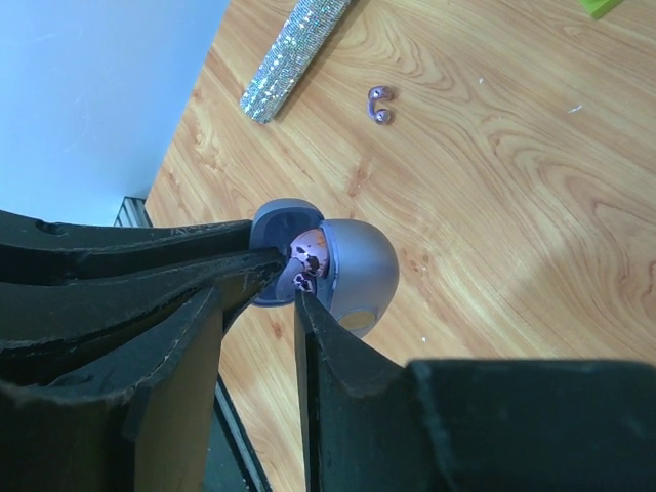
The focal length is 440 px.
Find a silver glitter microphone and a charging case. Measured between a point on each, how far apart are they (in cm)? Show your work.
Silver glitter microphone: pixel (295, 55), depth: about 40.0 cm
Charging case: pixel (356, 287), depth: about 14.6 cm
Offset in the image plane: about 18.6 cm
Depth offset = 40.0 - 14.6 = 25.4 cm
Total distance = sqrt(offset in the image plane^2 + depth offset^2) = sqrt(18.6^2 + 25.4^2) = 31.5 cm
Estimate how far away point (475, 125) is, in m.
0.299
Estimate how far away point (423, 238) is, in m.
0.324
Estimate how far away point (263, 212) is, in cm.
15.6
